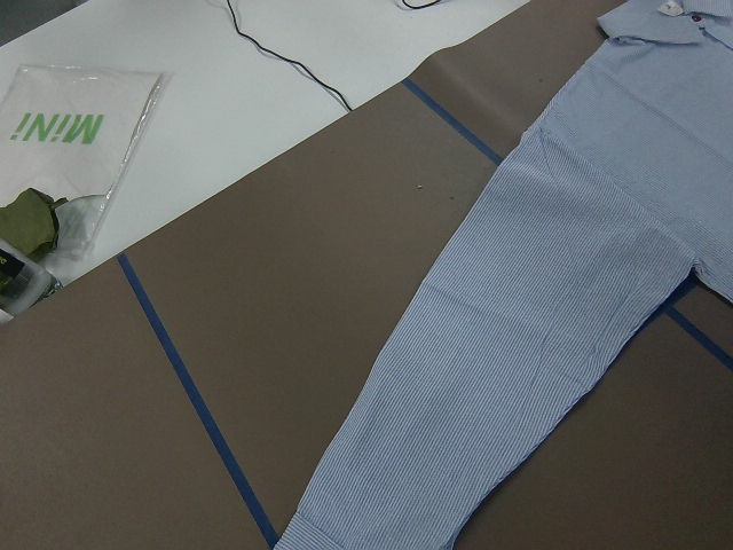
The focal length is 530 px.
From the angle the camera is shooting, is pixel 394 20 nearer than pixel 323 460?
No

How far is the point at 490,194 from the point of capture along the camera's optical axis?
568 mm

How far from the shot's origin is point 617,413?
45.2 centimetres

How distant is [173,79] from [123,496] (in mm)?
675

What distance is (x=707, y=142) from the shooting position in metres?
0.567

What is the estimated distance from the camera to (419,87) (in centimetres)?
65.8

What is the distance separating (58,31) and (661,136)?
3.365 feet

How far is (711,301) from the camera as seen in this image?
19.18 inches

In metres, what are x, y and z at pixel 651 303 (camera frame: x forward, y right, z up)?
(0.491, 0.262, -0.023)

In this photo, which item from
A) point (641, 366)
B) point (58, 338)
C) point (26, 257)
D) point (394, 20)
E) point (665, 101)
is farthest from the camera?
point (394, 20)

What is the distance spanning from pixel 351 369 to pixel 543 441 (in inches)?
7.05

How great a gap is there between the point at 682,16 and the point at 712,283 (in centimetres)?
37.2

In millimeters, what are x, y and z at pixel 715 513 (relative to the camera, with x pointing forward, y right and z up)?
(408, 269, -182)

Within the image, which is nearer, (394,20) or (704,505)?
(704,505)

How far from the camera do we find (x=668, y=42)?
63.8cm

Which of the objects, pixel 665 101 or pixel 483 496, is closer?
pixel 483 496

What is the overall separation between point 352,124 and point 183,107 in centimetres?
35.4

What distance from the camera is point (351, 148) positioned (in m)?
0.627

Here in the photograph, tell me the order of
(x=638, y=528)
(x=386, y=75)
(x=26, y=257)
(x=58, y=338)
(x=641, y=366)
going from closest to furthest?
(x=638, y=528) → (x=641, y=366) → (x=58, y=338) → (x=26, y=257) → (x=386, y=75)

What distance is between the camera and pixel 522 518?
0.424 m

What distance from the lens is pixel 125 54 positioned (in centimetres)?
92.8

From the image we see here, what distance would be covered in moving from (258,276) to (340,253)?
9.0 cm

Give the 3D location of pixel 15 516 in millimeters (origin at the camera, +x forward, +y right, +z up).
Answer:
(474, -315, -214)
